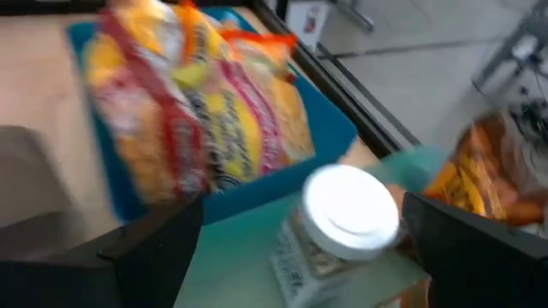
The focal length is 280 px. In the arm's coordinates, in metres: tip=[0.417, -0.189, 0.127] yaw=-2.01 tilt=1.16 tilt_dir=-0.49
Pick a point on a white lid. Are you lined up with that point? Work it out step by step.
White lid: at (350, 211)
Going straight down, the gripper lands at: (283, 264)
Gap right in the picture ≈ 0.025 m
Gap up in the picture ≈ 0.007 m
Picture right, in the arm's axes = (cos(yaw), sin(yaw)) = (cos(-2.01), sin(-2.01)) = (-0.425, -0.905)
Picture up, in the arm's axes = (-sin(yaw), cos(yaw)) = (0.905, -0.425)
Move = gap right × picture right + gap up × picture up = 0.025 × (-0.425, -0.905) + 0.007 × (0.905, -0.425) = (-0.004, -0.026) m
Goal = tip + move = (0.417, -0.189) + (-0.004, -0.026) = (0.413, -0.215) m
Length of the move = √((-0.004)² + (-0.026)²) = 0.026 m
Lined up (within 0.02 m)? 0.026 ≥ 0.02, so no
